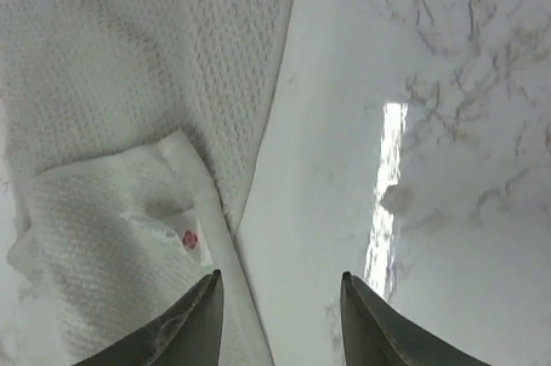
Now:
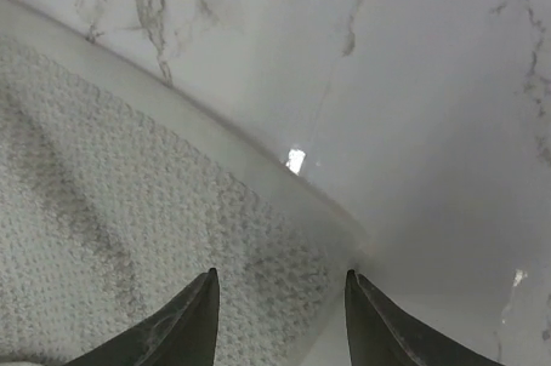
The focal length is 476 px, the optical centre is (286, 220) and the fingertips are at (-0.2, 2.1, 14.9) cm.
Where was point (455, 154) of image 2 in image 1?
out of view
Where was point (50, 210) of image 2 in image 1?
[92, 20]
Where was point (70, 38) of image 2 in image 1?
out of view
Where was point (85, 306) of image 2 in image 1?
[131, 89]
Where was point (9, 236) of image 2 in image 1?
[74, 57]
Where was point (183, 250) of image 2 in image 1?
[185, 16]
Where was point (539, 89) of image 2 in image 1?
out of view
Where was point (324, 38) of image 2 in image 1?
out of view
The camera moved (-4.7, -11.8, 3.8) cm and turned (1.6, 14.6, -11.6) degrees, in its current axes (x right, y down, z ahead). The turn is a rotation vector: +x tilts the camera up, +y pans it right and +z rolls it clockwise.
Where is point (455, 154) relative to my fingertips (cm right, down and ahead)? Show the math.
In image 1: out of view, so can't triangulate
Depth by eye ≈ 13.9 cm
Right of the camera = (x - centre x) × depth / focal length = (455 - 286) × 13.9 / 476 = 4.9 cm
Down from the camera = (y - centre y) × depth / focal length = (154 - 220) × 13.9 / 476 = -1.9 cm
From the fingertips = (right, down, depth) - fingertips = (4.9, -1.9, 13.9) - (-0.2, 2.1, 14.9) = (5.1, -4.0, -1.0) cm
Would the fingertips close on that exact spot? no
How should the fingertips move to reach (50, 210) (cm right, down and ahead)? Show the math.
In image 1: (92, 20)
Lens distortion: small
With the camera's turn undone = (92, 20) rotated by (-1.6, -14.6, 11.6) degrees = (-12, -44)
Shift in y = -44 - 210 = -254 px
Pixels from centre = -44 - 220 = -264 px
Depth = (focal length × move down - pixels from centre × move ahead) / shift = (476 × (-11.8) - (-264) × 3.8) / (-254) = (-5616.8 - (-1003.2)) / (-254) = -4613.6 / (-254) = 18.2 cm
Right of the camera = (x - centre x) × depth / focal length = (50 - 286) × 18.2 / 476 = -9.0 cm
Down from the camera = (y - centre y) × depth / focal length = (210 - 220) × 18.2 / 476 = -0.4 cm
From the fingertips = (right, down, depth) - fingertips = (-9.0, -0.4, 18.2) - (-0.2, 2.1, 14.9) = (-8.8, -2.5, 3.3) cm
Would the fingertips close on that exact spot? no
